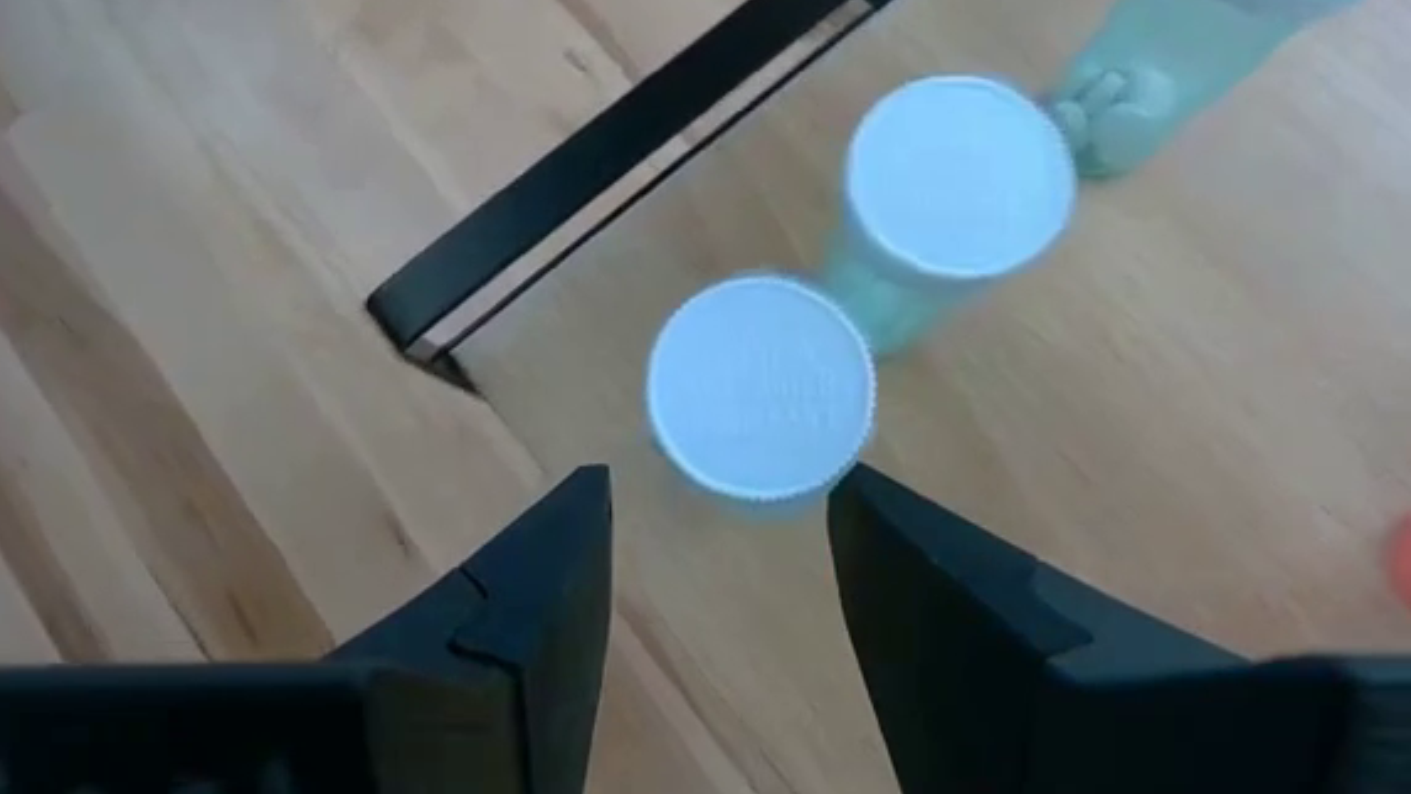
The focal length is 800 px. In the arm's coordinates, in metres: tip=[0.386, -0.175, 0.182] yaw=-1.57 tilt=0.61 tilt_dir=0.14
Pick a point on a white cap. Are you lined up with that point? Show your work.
White cap: pixel (761, 388)
Going straight down, the gripper lands at: (733, 495)
Offset right in the image ~ 0.003 m
Offset up in the image ~ 0.011 m
Image right, in the arm's axes = (cos(yaw), sin(yaw)) = (cos(-1.57), sin(-1.57)) = (0.001, -1.000)
Image up, in the arm's axes = (-sin(yaw), cos(yaw)) = (1.000, 0.001)
Move = offset right * image right + offset up * image up = 0.003 * (0.001, -1.000) + 0.011 * (1.000, 0.001) = (0.011, -0.003) m
Target = tip + move = (0.386, -0.175) + (0.011, -0.003) = (0.397, -0.178) m
Length of the move = sqrt(0.011**2 + (-0.003)**2) = 0.011 m
Lined up (within 0.02 m)? 0.011 < 0.02, so yes
